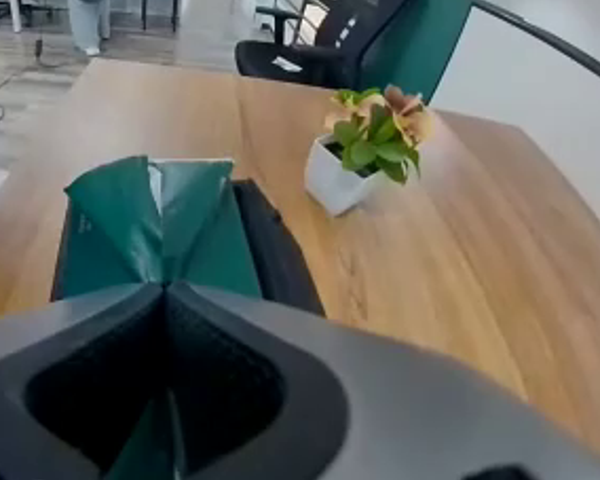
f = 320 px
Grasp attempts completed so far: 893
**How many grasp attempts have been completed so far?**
So far, 893 grasp attempts have been completed.

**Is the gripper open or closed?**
The gripper looks closed, with its fingertips meeting.

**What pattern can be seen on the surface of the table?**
Wood grain

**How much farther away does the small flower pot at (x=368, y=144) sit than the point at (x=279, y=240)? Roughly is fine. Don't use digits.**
nine centimetres

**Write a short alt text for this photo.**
A wrist camera view of a wooden desk with a potted plant, a dark green item and a black item in front of a gripper.

